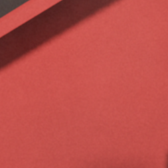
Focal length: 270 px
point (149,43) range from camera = 11.2 cm.
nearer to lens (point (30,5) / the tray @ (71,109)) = Point (30,5).
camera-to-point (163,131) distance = 13.1 cm.
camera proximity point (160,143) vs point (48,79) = Point (48,79).
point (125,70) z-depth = 11.5 cm.
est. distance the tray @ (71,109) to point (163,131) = 4.5 cm.
